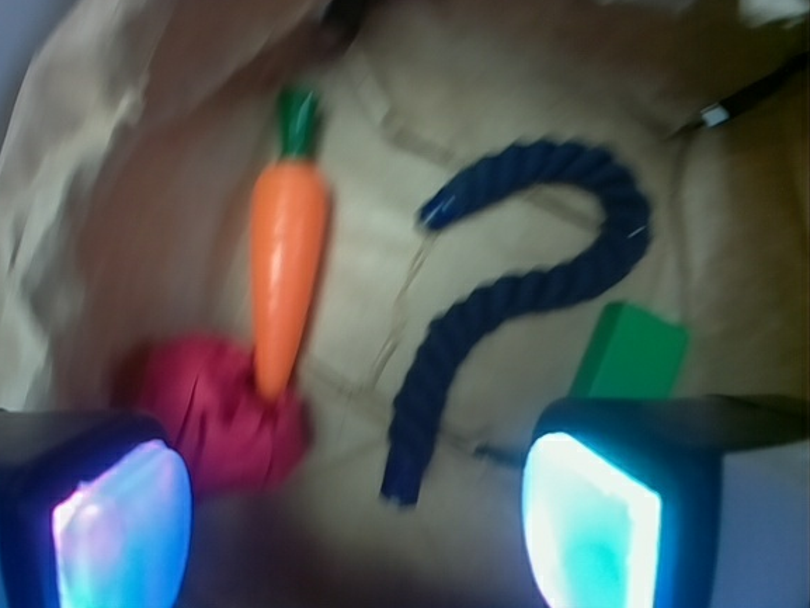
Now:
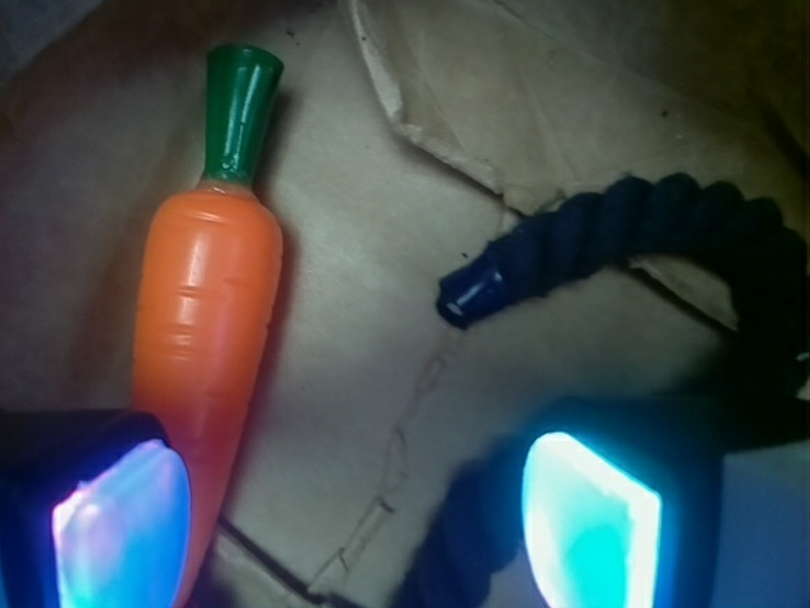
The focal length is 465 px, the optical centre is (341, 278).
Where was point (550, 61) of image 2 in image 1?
[479, 78]
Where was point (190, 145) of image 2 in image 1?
[268, 144]
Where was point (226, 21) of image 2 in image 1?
[284, 72]
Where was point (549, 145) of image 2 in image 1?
[480, 128]
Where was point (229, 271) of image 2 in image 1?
[299, 205]
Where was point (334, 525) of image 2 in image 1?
[364, 356]
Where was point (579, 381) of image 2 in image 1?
[505, 264]
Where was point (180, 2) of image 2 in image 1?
[260, 64]
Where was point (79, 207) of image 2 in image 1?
[210, 181]
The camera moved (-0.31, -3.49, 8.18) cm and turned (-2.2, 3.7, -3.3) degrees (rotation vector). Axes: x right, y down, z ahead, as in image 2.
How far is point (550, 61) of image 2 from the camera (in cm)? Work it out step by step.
Match in image 1: (479, 78)
Lens distortion: too large to triangulate
Depth by eye ≈ 12.2 cm
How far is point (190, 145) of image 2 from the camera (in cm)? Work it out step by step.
Match in image 1: (268, 144)
Lens distortion: small
With the camera's turn undone = (268, 144) rotated by (2.2, -3.7, 3.3) degrees = (244, 118)
Shift in x = 244 - 190 = 54 px
Pixels from centre = 244 - 341 = -97 px
Depth = (focal length * move right - pixels from centre * move ahead) / shift = (465 * (-0.31) - (-97) * 8.18) / 54 = (-144.15 - (-793.46)) / 54 = 649.31 / 54 = 12.0 cm
